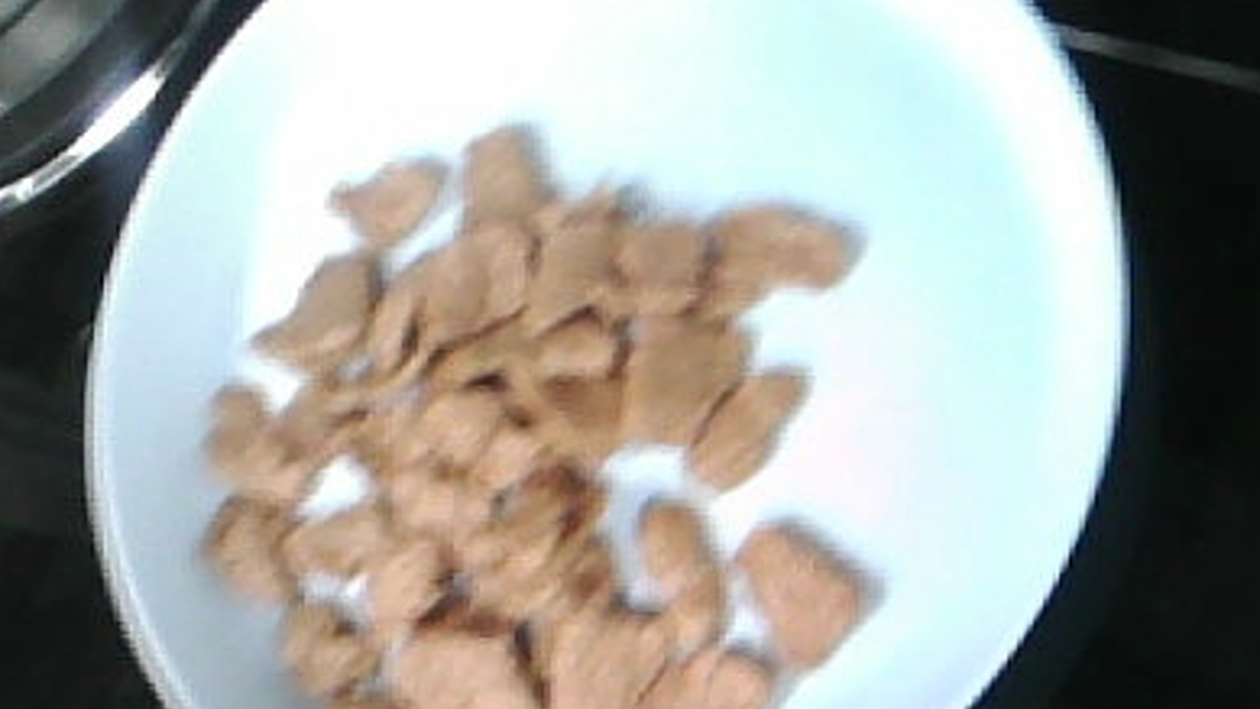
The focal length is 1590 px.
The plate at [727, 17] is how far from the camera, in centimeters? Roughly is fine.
28 cm.
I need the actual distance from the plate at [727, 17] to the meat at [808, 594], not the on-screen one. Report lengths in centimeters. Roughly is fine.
11 cm.
